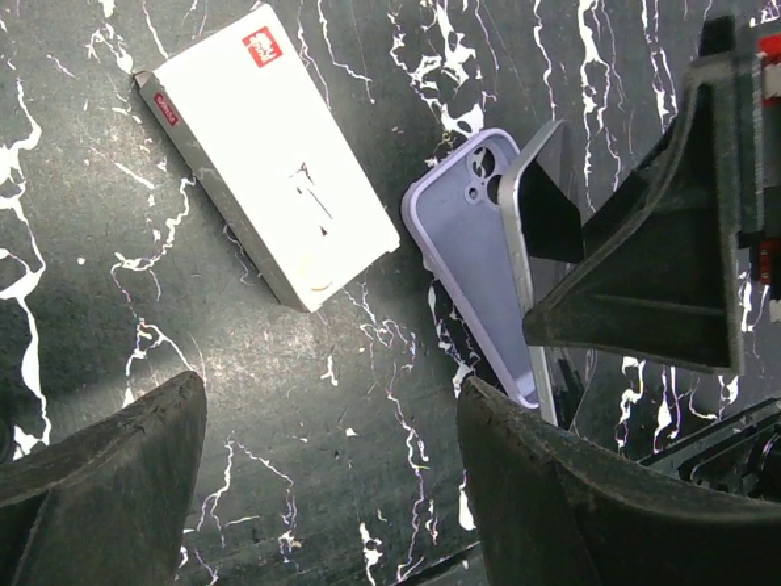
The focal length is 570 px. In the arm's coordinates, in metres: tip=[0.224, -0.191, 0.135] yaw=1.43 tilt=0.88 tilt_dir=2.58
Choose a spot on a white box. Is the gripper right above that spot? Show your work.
White box: pixel (271, 158)
Going straight down, the gripper lands at: (214, 335)
Error right in the picture ≈ 0.014 m
Error up in the picture ≈ 0.073 m
Picture right, in the arm's axes = (cos(yaw), sin(yaw)) = (cos(1.43), sin(1.43)) = (0.140, 0.990)
Picture up, in the arm's axes = (-sin(yaw), cos(yaw)) = (-0.990, 0.140)
Move = error right × picture right + error up × picture up = 0.014 × (0.140, 0.990) + 0.073 × (-0.990, 0.140) = (-0.070, 0.024) m
New position = tip + move = (0.224, -0.191) + (-0.070, 0.024) = (0.154, -0.167) m
Distance to move = √((-0.070)² + 0.024²) = 0.074 m
Lined up (within 0.02 m)? 0.074 ≥ 0.02, so no
